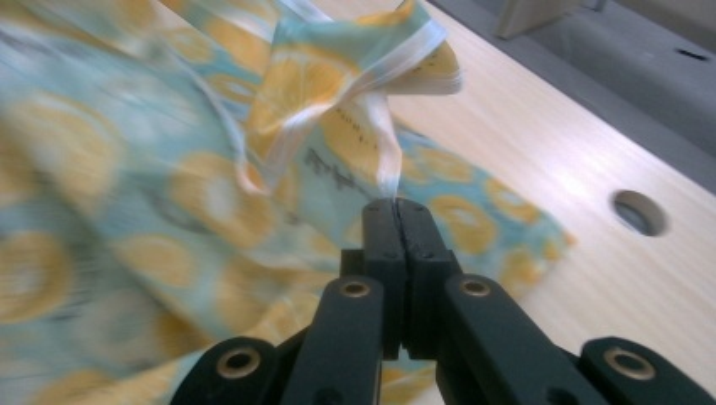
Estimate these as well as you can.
What's the range from the camera to the spot at <367, 226>? Answer in a sentence.
Answer: In this image, the depth of the spot at <367, 226> is roughly 9.2 cm.
Less than 50 cm between the lens and the spot at <698, 248>? Return a boolean.
Answer: true
Which of the spot at <184, 213> or the spot at <645, 208> is the shorter distance from the camera? Answer in a sentence.
Answer: Depth-wise, of the spot at <184, 213> and the spot at <645, 208>, the nearer is the spot at <184, 213>.
What's the depth to the spot at <627, 144>? Answer in a sentence.
Answer: The spot at <627, 144> appears at a camera distance of 37.9 cm.
For this image, determine the depth of the spot at <461, 338>. Answer in a sentence.
Answer: The distance from the camera to the spot at <461, 338> is 6.2 cm.
If you measured straight from the spot at <645, 208> to the spot at <627, 144> with a ruler, what would you get? Answer in a sentence.
Answer: Between the spot at <645, 208> and the spot at <627, 144>, the distance is 8.3 cm.
